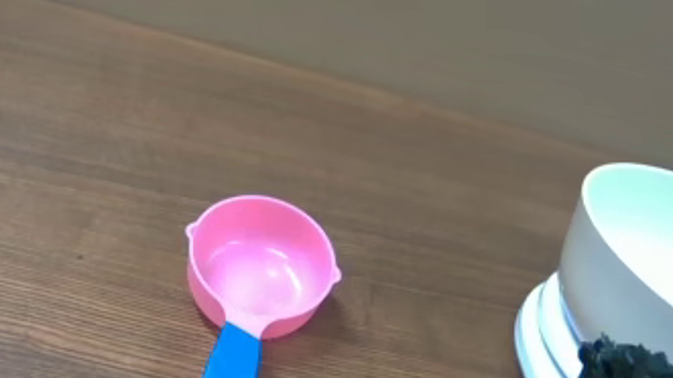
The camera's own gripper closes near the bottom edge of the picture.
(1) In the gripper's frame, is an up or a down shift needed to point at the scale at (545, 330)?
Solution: down
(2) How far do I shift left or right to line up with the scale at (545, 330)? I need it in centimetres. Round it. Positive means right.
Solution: 13
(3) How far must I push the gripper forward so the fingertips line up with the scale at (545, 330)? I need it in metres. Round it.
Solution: 0.19
